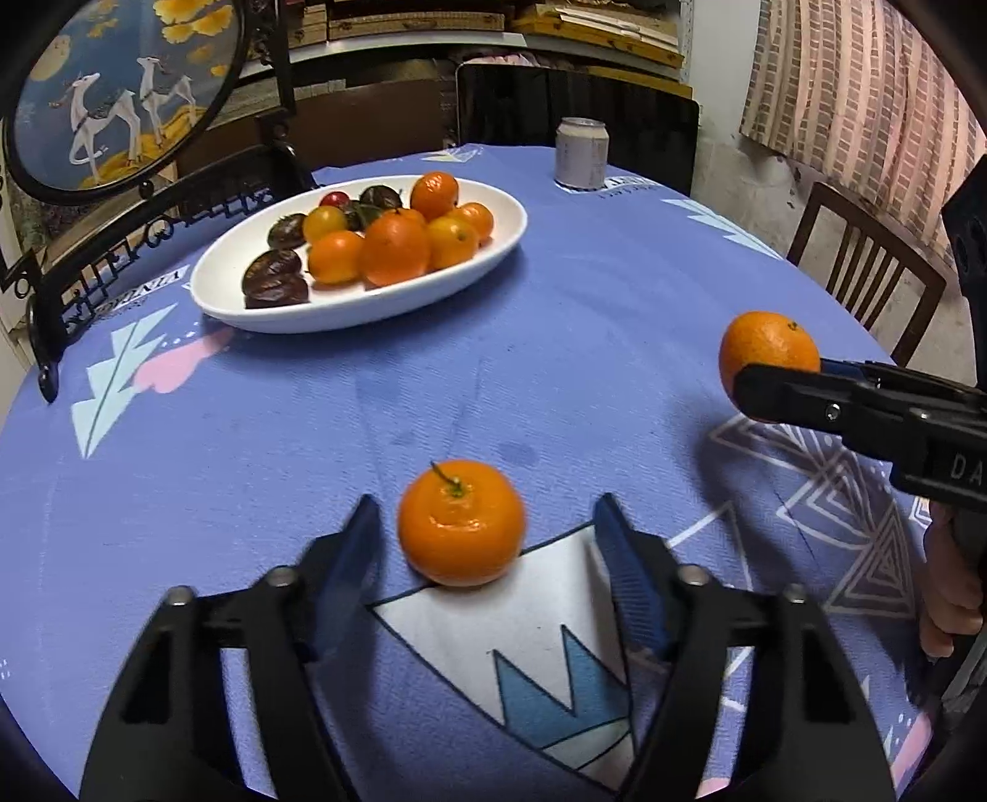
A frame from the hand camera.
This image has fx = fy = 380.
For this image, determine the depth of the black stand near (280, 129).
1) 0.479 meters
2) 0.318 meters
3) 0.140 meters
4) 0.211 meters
2
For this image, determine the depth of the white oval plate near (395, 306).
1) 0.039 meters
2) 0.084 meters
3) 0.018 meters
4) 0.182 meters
4
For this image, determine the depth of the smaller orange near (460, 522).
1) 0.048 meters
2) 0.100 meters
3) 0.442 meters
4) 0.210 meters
2
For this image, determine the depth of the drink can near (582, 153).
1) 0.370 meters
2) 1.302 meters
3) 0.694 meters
1
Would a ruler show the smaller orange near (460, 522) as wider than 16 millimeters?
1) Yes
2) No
1
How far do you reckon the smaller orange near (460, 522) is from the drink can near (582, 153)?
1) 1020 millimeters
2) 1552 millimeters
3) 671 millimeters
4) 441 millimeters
4
